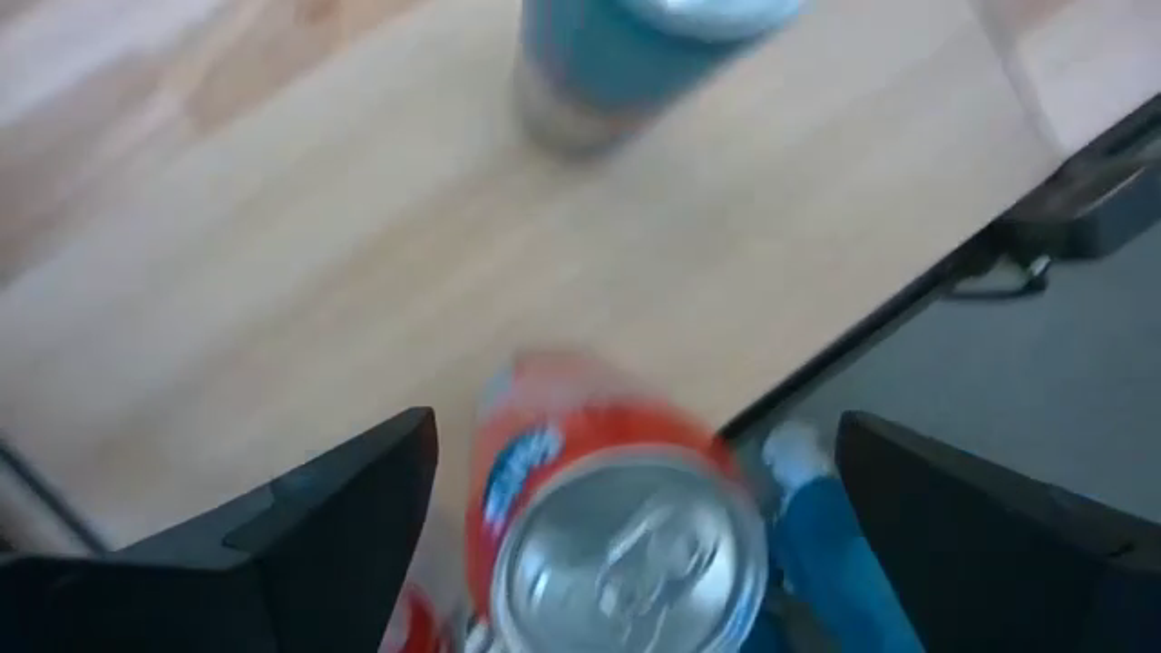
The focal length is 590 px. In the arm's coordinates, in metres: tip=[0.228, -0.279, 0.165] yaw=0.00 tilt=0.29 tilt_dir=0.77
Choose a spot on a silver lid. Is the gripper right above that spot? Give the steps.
Silver lid: pixel (626, 546)
Going straight down, the gripper lands at: (639, 434)
Offset right in the image ~ -0.003 m
Offset up in the image ~ -0.021 m
Image right, in the arm's axes = (cos(yaw), sin(yaw)) = (cos(0.00), sin(0.00)) = (1.000, 0.000)
Image up, in the arm's axes = (-sin(yaw), cos(yaw)) = (0.000, 1.000)
Move = offset right * image right + offset up * image up = -0.003 * (1.000, 0.000) + (-0.021) * (0.000, 1.000) = (-0.003, -0.021) m
Target = tip + move = (0.228, -0.279) + (-0.003, -0.021) = (0.225, -0.300) m
Length of the move = sqrt((-0.003)**2 + (-0.021)**2) = 0.021 m
Lined up (within 0.02 m)? 0.021 >= 0.02, so no
